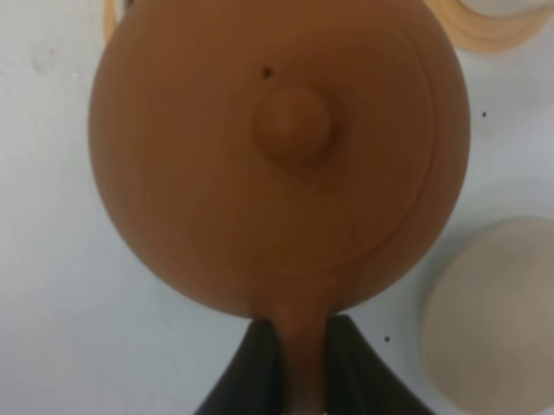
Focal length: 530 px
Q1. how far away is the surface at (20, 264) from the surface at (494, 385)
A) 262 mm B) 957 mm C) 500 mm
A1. A

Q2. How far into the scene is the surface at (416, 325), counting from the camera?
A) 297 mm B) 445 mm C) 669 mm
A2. A

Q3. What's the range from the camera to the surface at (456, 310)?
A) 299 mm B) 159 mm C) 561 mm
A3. A

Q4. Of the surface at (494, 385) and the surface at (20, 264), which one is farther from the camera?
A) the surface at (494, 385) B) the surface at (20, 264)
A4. A

